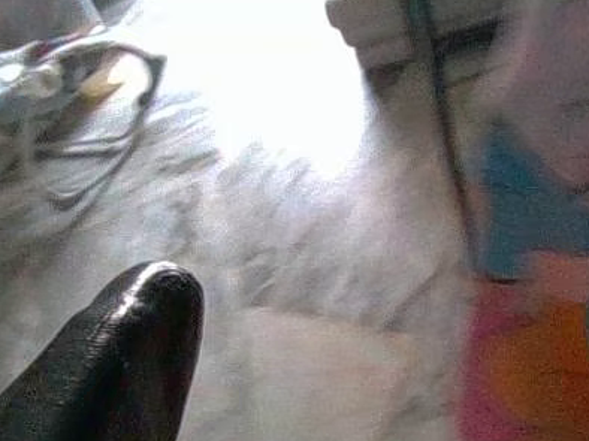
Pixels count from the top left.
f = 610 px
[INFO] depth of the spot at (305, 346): 37.0 in
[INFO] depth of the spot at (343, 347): 35.9 in
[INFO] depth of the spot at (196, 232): 49.2 in
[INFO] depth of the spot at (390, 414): 32.1 in
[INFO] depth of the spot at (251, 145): 55.5 in
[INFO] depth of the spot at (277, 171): 51.3 in
